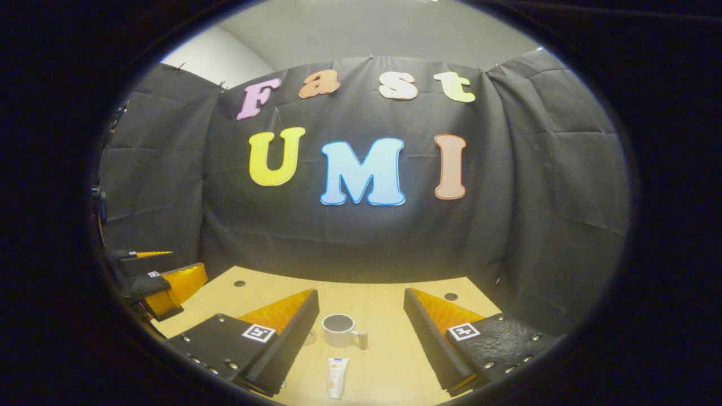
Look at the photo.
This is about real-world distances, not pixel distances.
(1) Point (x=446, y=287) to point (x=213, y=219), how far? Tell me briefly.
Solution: Around 118.5 cm, point to point.
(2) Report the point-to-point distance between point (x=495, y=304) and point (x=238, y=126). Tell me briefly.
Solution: Around 164.8 cm, point to point.
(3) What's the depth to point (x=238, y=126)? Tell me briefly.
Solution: The depth is 73.0 cm.
